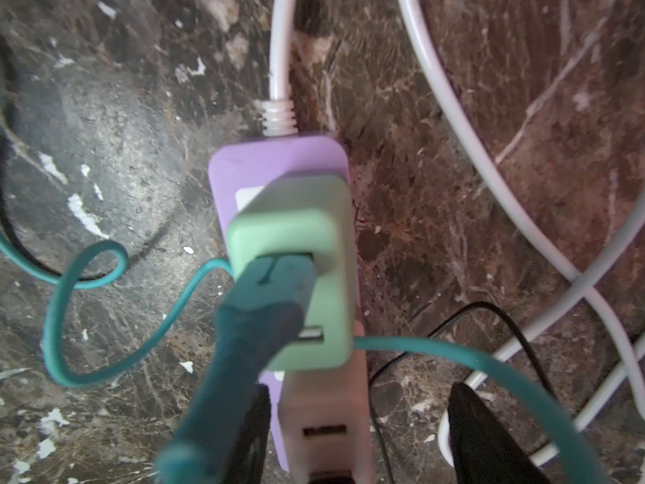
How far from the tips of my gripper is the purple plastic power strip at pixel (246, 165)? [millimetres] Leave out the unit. 82
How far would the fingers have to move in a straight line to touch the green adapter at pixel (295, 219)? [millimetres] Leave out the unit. 65
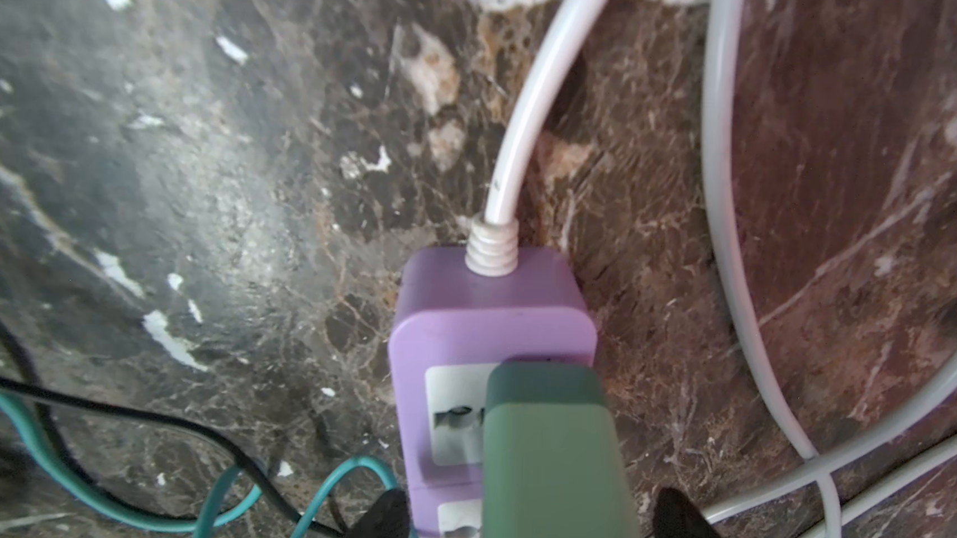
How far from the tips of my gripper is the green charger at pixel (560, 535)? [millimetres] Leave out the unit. 42
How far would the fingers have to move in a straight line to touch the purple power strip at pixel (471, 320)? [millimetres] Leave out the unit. 48
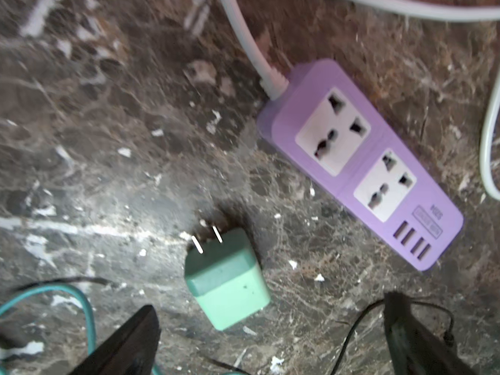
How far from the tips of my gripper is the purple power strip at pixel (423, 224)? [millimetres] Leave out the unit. 131
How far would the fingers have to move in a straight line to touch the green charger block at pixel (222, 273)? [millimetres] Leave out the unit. 57
